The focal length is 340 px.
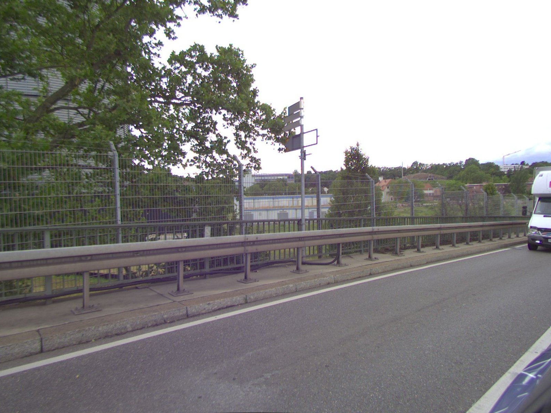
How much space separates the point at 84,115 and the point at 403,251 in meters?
9.28

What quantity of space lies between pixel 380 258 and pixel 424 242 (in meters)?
4.50

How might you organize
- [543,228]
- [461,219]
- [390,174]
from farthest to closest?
[461,219]
[543,228]
[390,174]

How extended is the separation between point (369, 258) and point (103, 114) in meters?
6.95

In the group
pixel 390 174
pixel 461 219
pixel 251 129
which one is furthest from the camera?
pixel 461 219

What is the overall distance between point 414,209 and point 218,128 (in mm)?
7289

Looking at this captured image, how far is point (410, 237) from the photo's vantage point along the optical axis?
11474 millimetres

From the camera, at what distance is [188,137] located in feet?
36.2

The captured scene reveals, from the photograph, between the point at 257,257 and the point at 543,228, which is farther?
the point at 543,228

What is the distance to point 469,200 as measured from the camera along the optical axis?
15579 mm

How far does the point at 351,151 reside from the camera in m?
14.5

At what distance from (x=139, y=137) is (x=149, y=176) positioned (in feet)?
3.43

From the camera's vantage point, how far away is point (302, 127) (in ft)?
25.3

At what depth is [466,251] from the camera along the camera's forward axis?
36.5 feet

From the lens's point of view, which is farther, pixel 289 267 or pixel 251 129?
pixel 289 267

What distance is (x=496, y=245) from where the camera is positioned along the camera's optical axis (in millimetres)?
13184

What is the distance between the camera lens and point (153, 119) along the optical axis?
752 cm

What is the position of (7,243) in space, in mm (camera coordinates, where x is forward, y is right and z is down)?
(5009, -4096, 547)

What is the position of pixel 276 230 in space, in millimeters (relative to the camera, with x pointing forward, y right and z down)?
(7502, 14, 511)

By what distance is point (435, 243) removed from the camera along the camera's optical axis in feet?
40.9

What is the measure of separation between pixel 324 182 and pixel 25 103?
6.77m

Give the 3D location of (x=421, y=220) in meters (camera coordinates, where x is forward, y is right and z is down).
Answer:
(12.29, 5.09, 0.47)

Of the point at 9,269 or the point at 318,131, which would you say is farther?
the point at 9,269
